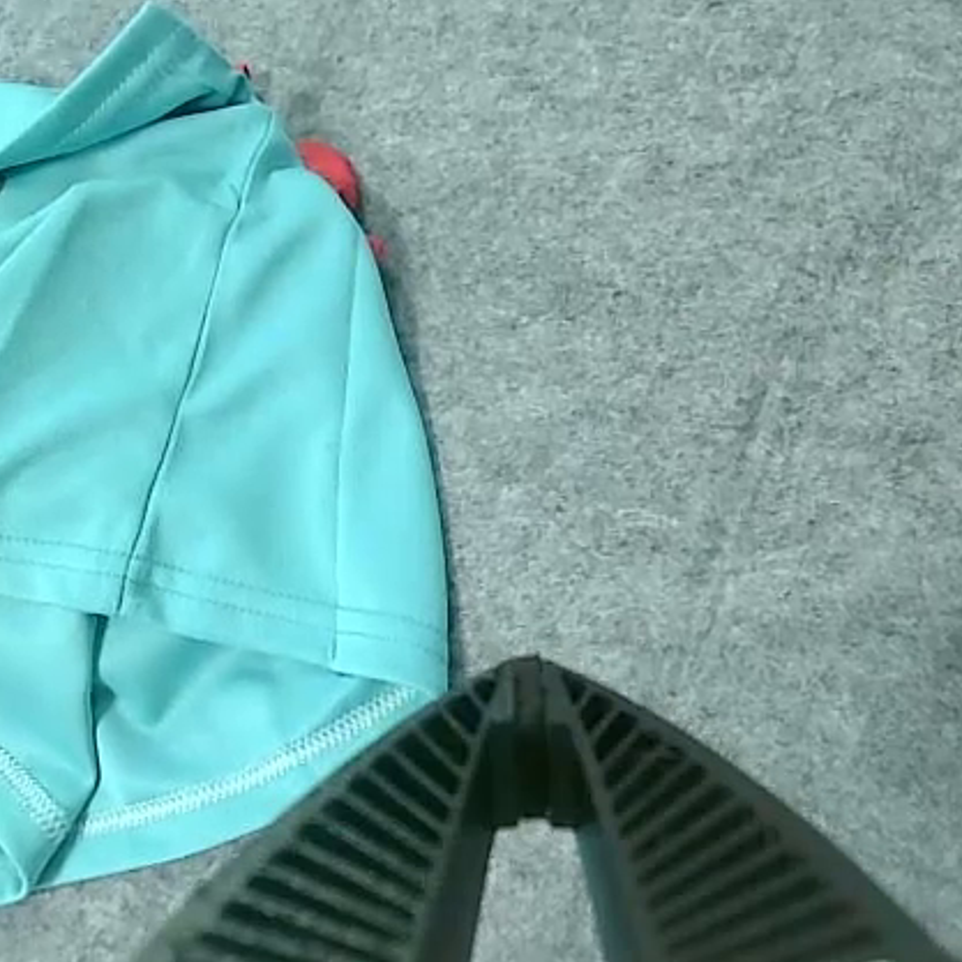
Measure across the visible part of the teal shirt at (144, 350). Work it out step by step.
Physical span ~ 23.6 cm
Opposite edges: (129, 22), (169, 859)
Span in pixels = sqrt((169 - 129)**2 + (859 - 22)**2) = 838 px
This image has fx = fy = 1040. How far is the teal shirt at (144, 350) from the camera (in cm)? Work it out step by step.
Depth = focal length * physical span / span in pixels = 1040 * 23.6 / 838 = 29.3 cm
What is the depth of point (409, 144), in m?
0.342
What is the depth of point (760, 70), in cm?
31.8
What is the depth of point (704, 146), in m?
0.315
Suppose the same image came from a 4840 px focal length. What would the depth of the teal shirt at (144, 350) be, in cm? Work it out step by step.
Depth = focal length * physical span / span in pixels = 4840 * 23.6 / 838 = 136.3 cm
